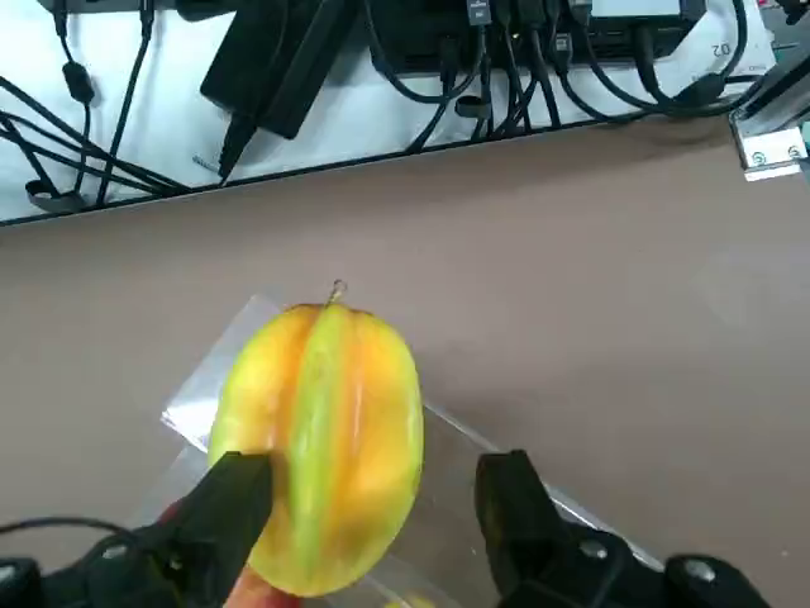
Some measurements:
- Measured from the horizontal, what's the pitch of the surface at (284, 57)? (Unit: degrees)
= 16
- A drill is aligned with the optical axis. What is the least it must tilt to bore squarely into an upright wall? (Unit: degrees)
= 80
